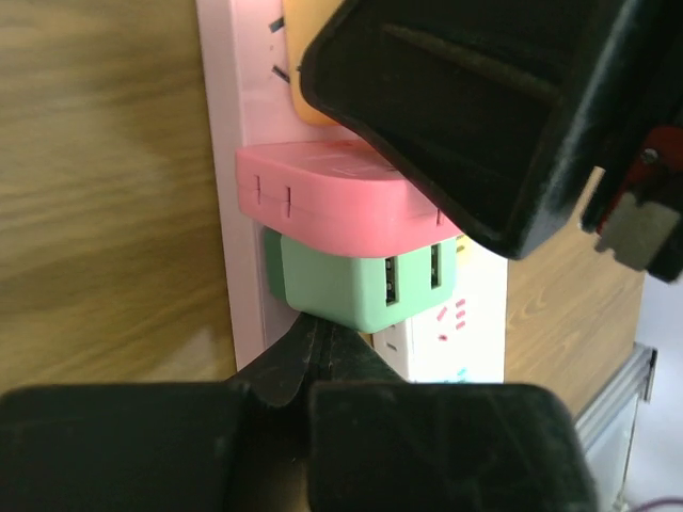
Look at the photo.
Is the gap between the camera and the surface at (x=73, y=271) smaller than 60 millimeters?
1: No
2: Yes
1
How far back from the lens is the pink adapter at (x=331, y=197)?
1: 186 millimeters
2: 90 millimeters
2
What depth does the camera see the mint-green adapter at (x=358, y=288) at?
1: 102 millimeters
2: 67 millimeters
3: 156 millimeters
1
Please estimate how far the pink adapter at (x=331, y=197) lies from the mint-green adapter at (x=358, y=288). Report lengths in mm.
24 millimeters
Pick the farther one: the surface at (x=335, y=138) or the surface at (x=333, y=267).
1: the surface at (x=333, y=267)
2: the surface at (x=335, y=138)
2
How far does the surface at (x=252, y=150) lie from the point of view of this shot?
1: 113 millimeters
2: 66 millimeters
1
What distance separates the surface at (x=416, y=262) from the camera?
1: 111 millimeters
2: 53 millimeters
1
